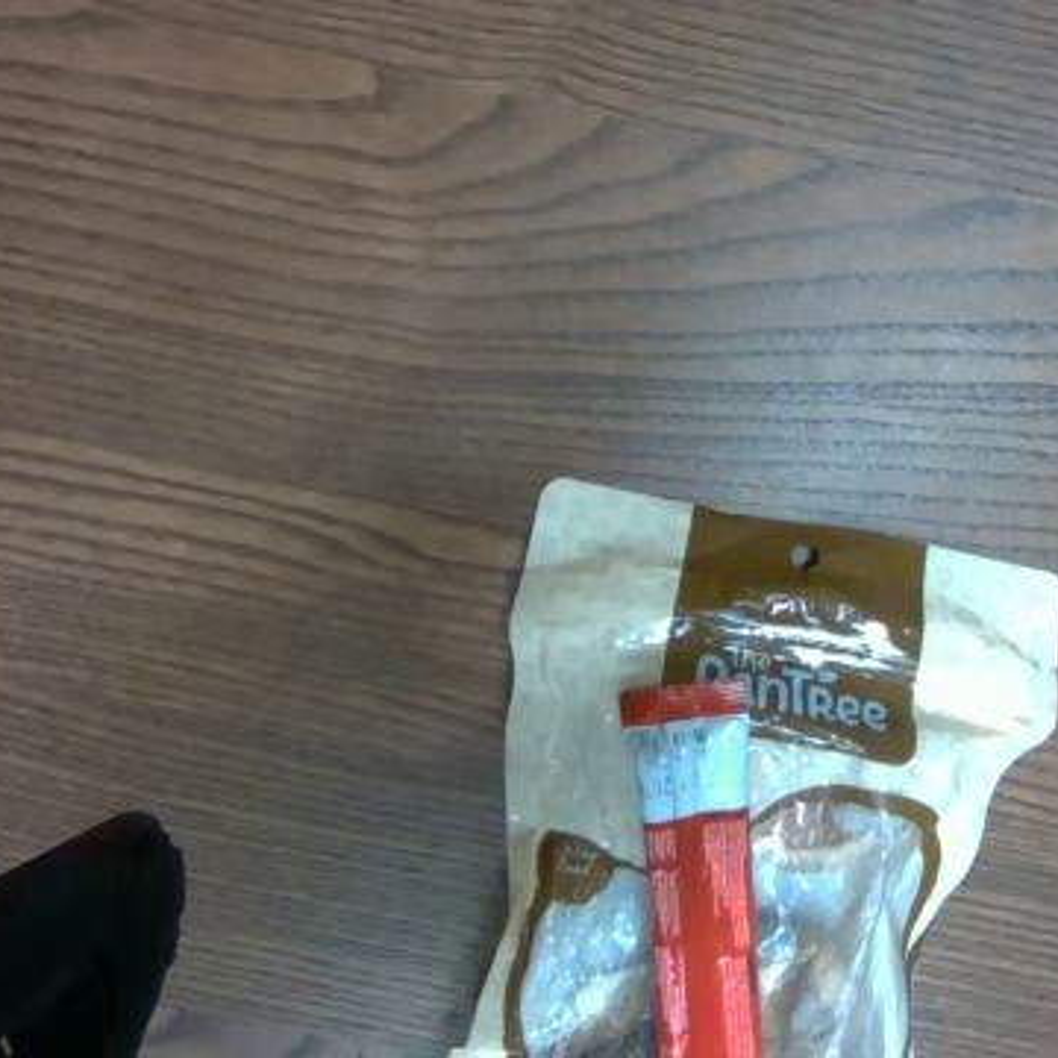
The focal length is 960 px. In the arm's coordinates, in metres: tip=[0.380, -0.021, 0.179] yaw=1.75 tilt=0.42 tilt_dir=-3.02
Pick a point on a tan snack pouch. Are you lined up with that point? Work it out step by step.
Tan snack pouch: at (886, 636)
Where the gripper would land: (651, 635)
Gap right in the picture ≈ 0.065 m
Gap up in the picture ≈ -0.001 m
Picture right, in the arm's axes = (cos(yaw), sin(yaw)) = (cos(1.75), sin(1.75)) = (-0.178, 0.984)
Picture up, in the arm's axes = (-sin(yaw), cos(yaw)) = (-0.984, -0.178)
Move = gap right × picture right + gap up × picture up = 0.065 × (-0.178, 0.984) + (-0.001) × (-0.984, -0.178) = (-0.011, 0.064) m
New position = tip + move = (0.380, -0.021) + (-0.011, 0.064) = (0.369, 0.043) m
Length of the move = √((-0.011)² + 0.064²) = 0.065 m
Lined up (within 0.02 m)? 0.065 ≥ 0.02, so no
